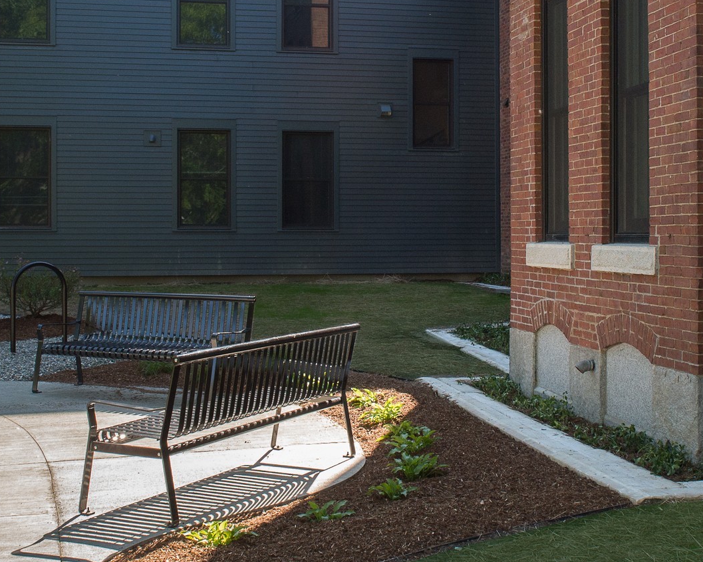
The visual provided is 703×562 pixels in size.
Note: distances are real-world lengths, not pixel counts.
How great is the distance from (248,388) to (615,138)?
11.1 ft

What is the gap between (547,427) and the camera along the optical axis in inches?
308

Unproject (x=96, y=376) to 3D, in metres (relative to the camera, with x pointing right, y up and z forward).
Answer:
(-2.63, -0.97, 10.80)

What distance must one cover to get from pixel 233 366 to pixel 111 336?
428 centimetres

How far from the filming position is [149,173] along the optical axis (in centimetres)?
1931

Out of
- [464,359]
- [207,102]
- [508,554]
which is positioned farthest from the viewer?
[207,102]

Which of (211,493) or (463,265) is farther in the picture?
(463,265)

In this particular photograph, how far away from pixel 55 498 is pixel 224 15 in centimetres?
1491

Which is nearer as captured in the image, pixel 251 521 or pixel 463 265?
pixel 251 521

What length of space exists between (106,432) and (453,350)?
6.78 metres

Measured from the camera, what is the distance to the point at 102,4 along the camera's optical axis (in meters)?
19.1

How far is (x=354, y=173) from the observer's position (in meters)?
20.0

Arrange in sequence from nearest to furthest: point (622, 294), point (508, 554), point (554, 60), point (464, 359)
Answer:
point (508, 554) < point (622, 294) < point (554, 60) < point (464, 359)

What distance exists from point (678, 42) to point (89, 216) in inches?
569

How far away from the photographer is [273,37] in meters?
19.6

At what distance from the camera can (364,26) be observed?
19.9 metres

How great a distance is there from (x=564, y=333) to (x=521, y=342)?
96 cm

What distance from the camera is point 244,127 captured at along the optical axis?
19616 mm

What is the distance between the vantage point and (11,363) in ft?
37.9

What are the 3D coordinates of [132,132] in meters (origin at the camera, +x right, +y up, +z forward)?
(-4.12, 2.78, 19.23)

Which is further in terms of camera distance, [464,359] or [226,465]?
[464,359]

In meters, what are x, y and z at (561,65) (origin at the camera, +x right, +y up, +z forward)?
(1.82, 1.86, 8.77)

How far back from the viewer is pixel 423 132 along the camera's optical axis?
20.4 metres
